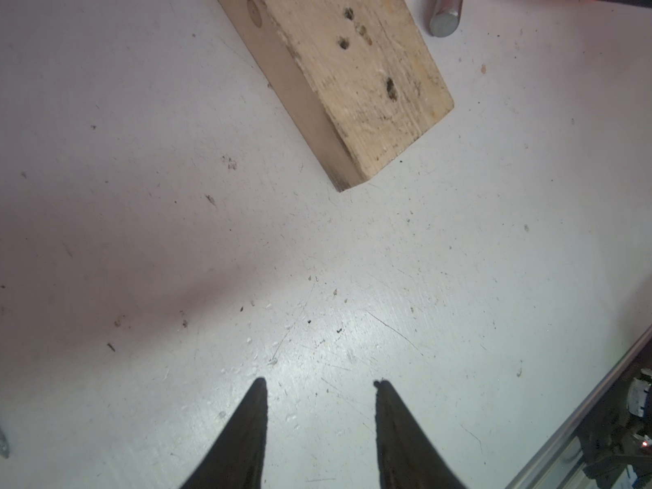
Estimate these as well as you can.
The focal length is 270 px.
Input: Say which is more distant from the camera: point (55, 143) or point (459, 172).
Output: Point (459, 172).
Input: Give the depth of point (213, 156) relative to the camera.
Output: 0.153 metres.
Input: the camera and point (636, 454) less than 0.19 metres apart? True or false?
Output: False.
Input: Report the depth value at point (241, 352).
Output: 0.160 metres.
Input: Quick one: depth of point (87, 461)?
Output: 0.132 metres.
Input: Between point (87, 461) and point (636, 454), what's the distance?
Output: 0.453 metres.
